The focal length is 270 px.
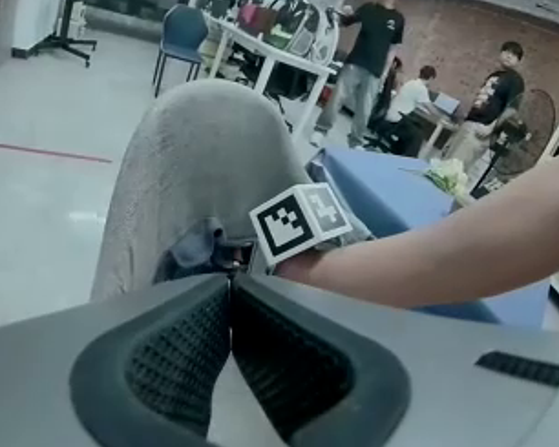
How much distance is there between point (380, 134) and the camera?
3.407 meters

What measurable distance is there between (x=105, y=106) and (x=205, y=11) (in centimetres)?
261.5

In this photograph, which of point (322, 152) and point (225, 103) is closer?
point (225, 103)

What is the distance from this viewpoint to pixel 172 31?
1.935 metres

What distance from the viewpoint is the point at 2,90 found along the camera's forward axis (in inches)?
44.59

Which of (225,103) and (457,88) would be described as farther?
(457,88)

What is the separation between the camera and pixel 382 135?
341.6cm

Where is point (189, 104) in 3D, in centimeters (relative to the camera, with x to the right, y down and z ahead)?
(-9.6, -12.5, 26.6)

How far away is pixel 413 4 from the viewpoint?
3538 millimetres

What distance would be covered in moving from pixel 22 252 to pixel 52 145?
70.5 centimetres

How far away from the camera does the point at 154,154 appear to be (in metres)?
0.236

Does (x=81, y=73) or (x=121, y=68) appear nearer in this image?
(x=81, y=73)

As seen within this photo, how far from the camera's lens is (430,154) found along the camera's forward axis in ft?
11.759

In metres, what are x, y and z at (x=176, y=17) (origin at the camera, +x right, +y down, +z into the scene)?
(-0.889, -1.810, 1.875)

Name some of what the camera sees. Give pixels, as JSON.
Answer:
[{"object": "brick wall", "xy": [525, 33]}]

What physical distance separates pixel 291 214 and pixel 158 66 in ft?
8.339

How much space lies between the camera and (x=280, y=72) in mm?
2166

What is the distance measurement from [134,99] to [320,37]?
155.7 cm
